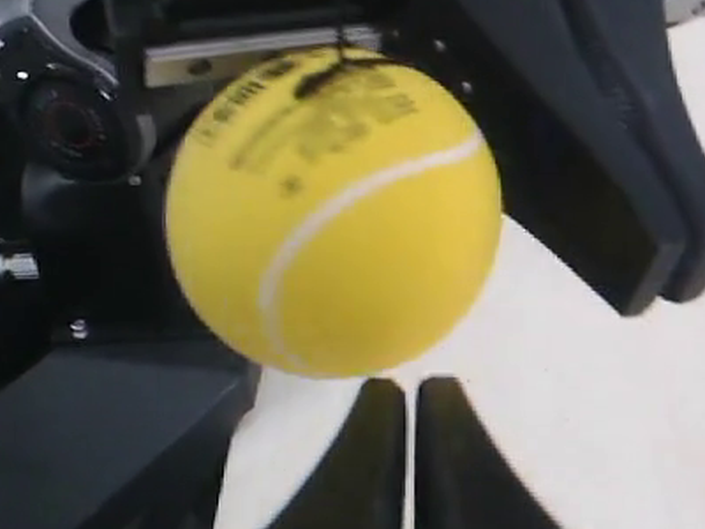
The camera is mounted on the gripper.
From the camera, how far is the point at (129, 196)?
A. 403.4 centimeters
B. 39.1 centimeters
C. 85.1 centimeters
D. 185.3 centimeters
B
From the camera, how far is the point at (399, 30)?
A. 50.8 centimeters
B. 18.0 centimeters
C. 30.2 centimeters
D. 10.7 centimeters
B
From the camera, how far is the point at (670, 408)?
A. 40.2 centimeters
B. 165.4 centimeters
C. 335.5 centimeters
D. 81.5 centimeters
A
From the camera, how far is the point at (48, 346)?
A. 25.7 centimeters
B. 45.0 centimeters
B
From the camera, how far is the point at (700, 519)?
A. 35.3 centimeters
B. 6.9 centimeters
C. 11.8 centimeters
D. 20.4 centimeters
A
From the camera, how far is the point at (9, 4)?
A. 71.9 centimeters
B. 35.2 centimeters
B
